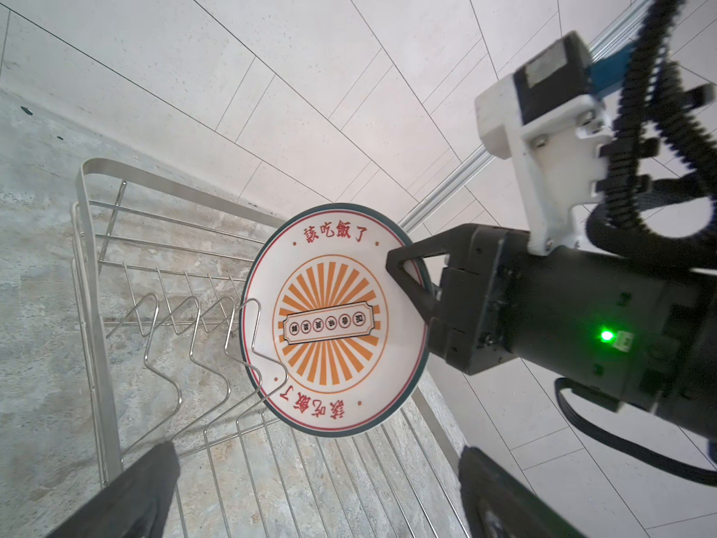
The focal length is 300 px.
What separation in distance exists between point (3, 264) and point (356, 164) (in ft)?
1.84

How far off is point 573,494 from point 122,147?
929 millimetres

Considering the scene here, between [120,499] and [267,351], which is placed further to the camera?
[267,351]

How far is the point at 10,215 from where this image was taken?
0.21 m

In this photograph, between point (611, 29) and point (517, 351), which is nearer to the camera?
point (517, 351)

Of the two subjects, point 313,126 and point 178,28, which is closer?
point 178,28

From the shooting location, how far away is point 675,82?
0.13m

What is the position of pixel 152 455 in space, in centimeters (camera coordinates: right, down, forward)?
(-5.7, 4.8, 7.4)

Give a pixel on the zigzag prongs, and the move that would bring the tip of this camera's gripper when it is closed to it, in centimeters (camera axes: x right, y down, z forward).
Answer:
(195,336), offset (-14.8, 0.7, 18.2)

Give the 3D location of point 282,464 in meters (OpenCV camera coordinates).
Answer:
(-0.074, 0.177, 0.276)

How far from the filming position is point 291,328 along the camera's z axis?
0.29m

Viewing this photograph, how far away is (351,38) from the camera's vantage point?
1.543 feet

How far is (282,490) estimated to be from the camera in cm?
26.0

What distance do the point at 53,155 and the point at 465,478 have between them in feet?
1.40

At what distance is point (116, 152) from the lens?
1.124ft

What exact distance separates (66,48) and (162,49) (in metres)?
0.11

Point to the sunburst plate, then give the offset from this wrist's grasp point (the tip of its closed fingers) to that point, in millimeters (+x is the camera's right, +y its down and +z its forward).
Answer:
(330,321), offset (-15, -7, 189)

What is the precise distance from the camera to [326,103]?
52.5 cm

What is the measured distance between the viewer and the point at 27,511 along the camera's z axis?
0.14m
